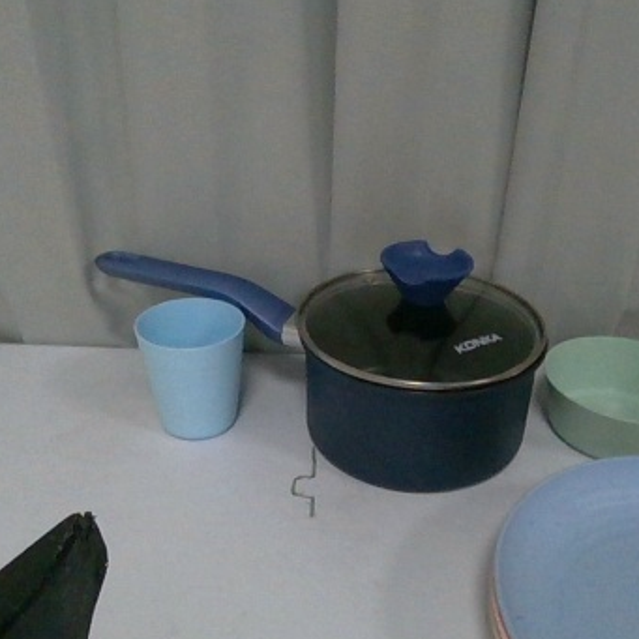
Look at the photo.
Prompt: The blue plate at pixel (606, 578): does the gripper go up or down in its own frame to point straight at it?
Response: In the gripper's own frame, pointing straight at the blue plate at pixel (606, 578) requires the gripper to move down.

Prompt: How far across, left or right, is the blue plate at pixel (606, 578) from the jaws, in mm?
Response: For the blue plate at pixel (606, 578): 151 mm to the right.

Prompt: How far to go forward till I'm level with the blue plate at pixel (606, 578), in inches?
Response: 8.9 in ahead.

